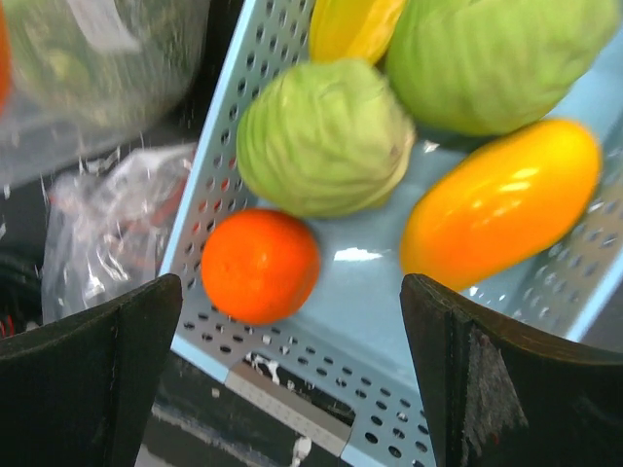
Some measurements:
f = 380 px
Lateral offset, tool tip to the orange at (260, 260)?
A. right by 2.1 cm
B. left by 2.1 cm
B
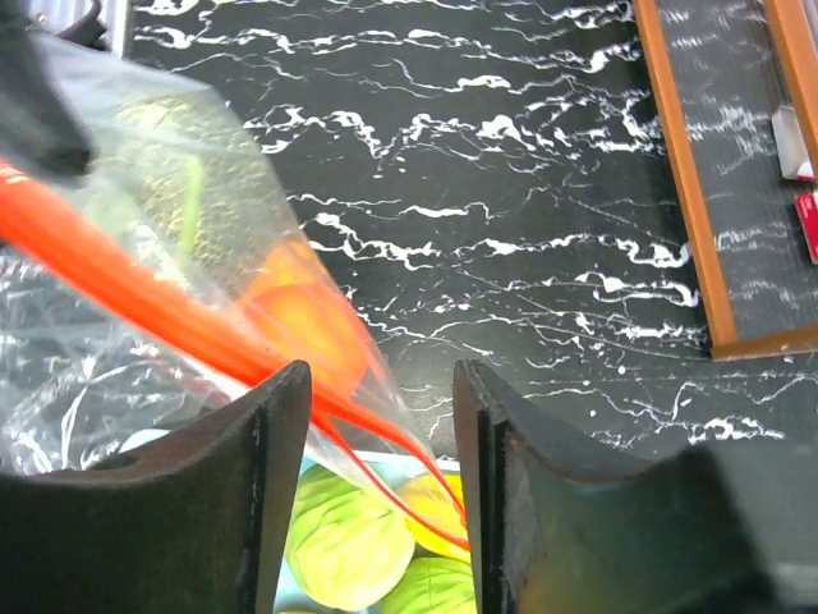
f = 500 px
Lateral offset, tool tip to the light-green cabbage ball at (350, 544)?
A. right by 2.8 cm
B. left by 2.8 cm
B
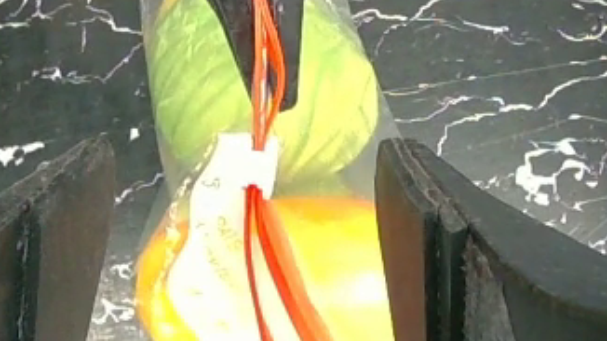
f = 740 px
Lateral offset, tool tip to the light-green cabbage-like ball at (200, 94)?
A. right by 2.3 cm
B. left by 2.3 cm
B
